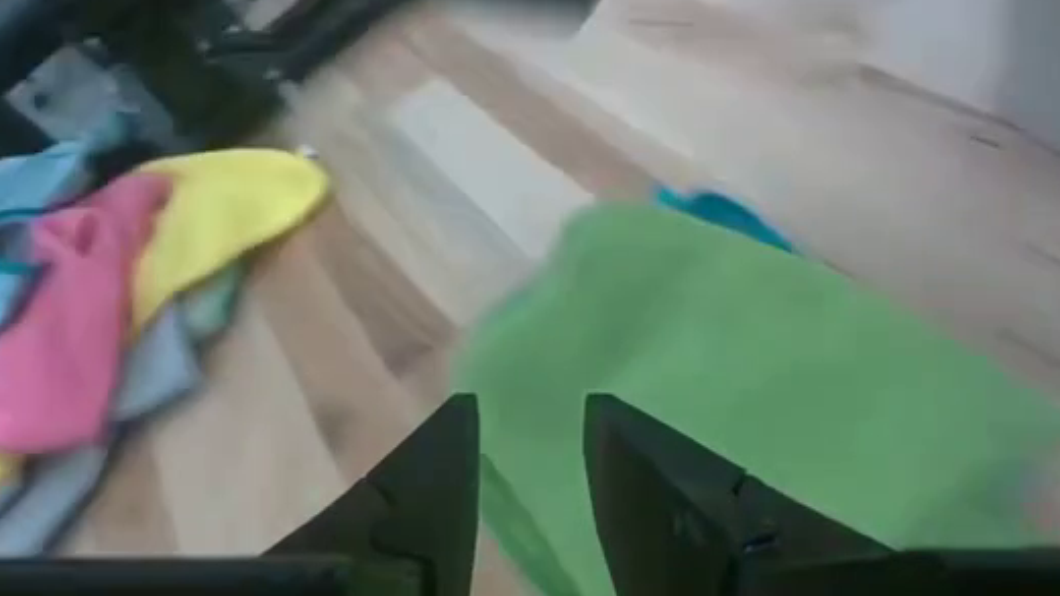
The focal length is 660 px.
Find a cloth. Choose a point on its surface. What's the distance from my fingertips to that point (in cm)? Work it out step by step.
Where the fingertips would meet: pixel (531, 414), depth ≈ 10.9 cm
Cloth: pixel (29, 407), depth ≈ 34.3 cm
Ahead = object depth - fingertip depth = 34.3 - 10.9 = 23.4 cm
Right of the fingertips ≈ -24.0 cm
Down from the fingertips ≈ 3.7 cm
Straight-line distance = √(ahead² + right² + down²) = √(23.4² + (-24.0)² + 3.7²) = 33.7 cm
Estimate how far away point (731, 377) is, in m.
0.236
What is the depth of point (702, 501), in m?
0.068
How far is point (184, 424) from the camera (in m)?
0.356
